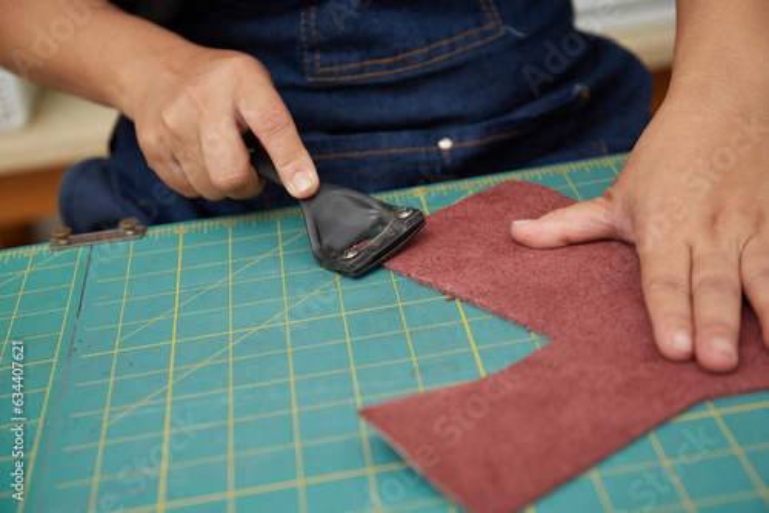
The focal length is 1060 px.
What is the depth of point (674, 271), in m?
0.311
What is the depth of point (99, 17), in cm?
38.4
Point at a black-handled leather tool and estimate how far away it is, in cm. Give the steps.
Pixel: (346, 221)
Endpoints: (243, 139), (396, 251)
Size in the image = √((396 − 243)² + (251 − 139)²) = 190 px
True size ≈ 6.2 cm
Depth = focal length × true size ÷ size in the image = 1060 × 6.2 ÷ 190 = 34.6 cm
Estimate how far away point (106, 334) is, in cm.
33.3
